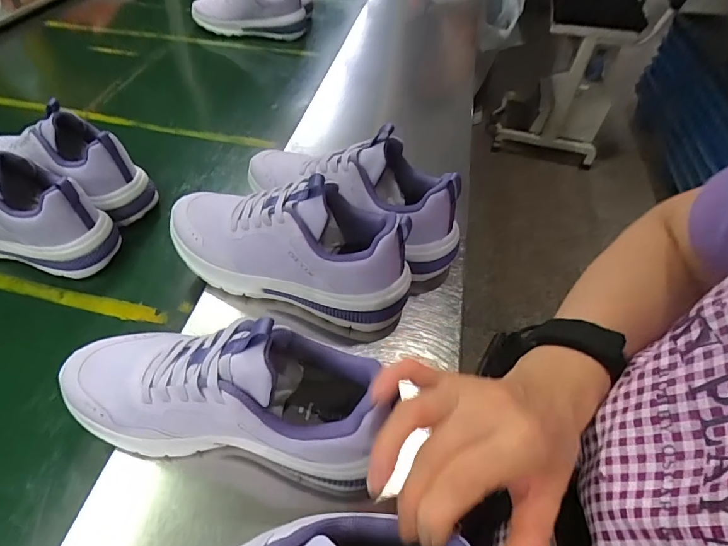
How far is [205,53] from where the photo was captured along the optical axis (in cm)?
97.4

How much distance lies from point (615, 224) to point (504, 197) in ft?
1.813

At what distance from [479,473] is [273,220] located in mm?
255

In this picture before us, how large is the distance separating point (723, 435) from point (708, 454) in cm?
1.1

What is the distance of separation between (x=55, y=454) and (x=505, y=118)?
1.988 meters

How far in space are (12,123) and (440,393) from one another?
1.129 meters

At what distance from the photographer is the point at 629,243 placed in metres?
0.368

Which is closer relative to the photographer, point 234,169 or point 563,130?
point 234,169

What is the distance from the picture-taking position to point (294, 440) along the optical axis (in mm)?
266

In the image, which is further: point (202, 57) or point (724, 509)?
point (202, 57)

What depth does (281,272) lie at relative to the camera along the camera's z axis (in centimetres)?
40.0

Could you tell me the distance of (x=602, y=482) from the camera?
252 mm

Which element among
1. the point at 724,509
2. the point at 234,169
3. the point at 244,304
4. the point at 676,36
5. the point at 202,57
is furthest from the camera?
the point at 676,36

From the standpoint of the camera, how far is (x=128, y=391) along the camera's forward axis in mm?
293

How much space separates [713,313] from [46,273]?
23.55 inches

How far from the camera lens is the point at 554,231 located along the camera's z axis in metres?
1.688

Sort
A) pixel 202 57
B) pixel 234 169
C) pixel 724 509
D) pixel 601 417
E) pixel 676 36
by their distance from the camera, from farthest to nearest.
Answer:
pixel 676 36, pixel 202 57, pixel 234 169, pixel 601 417, pixel 724 509

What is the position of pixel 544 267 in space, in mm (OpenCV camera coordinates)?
(633, -21, 1604)

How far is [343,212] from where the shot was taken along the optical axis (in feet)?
1.352

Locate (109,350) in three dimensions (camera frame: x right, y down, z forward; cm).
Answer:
(-20.2, 6.2, 32.3)

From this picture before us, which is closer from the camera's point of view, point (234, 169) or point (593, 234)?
point (234, 169)

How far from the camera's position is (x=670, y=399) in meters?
0.237

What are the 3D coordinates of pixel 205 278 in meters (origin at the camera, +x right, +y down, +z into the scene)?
(-0.166, 0.006, 0.432)
